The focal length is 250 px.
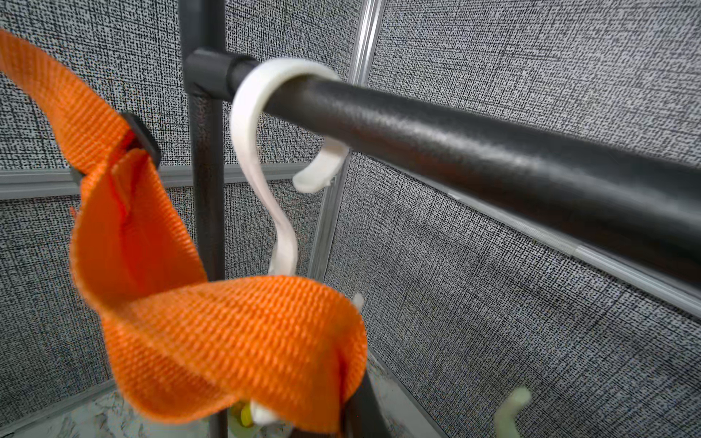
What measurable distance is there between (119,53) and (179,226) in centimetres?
37.7

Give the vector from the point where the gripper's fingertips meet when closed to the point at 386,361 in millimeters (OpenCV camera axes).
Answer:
(115, 313, 550)

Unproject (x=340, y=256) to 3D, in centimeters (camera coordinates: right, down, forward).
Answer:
(-0.6, 12.1, 74.4)

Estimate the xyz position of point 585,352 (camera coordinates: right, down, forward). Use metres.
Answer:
(0.361, 0.192, 0.364)

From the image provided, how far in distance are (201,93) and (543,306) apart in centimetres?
51.4

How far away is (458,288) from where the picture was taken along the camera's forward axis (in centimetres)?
49.5

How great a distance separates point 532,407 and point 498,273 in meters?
0.222

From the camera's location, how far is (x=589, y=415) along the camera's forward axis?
372 millimetres

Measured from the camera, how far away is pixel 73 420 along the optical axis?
42.2cm

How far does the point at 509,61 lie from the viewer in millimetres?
375

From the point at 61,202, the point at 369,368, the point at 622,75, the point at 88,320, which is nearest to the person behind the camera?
the point at 622,75

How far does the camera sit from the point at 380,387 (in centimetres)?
59.6

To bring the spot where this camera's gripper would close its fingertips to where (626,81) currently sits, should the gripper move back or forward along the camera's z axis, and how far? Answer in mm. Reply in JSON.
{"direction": "forward", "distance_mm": 200}

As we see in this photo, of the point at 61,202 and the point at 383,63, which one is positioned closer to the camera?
the point at 61,202

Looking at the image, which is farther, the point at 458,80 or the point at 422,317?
the point at 422,317

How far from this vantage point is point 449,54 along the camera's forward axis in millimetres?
438

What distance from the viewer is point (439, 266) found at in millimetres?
518

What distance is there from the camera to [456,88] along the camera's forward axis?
1.432ft

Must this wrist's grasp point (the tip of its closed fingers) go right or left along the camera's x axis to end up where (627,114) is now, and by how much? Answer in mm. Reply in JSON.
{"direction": "right", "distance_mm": 347}

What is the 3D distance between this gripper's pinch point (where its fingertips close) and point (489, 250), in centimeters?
43.3

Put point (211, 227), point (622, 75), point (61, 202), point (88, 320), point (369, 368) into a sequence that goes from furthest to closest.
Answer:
point (369, 368), point (88, 320), point (61, 202), point (622, 75), point (211, 227)

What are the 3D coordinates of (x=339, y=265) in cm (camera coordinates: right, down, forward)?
(-0.9, 14.9, 75.2)

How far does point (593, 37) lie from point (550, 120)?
9.6 centimetres

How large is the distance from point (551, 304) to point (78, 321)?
2.644ft

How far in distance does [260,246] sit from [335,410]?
1.994 feet

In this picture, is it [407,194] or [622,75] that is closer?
[622,75]

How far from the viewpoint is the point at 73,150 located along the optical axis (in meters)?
0.088
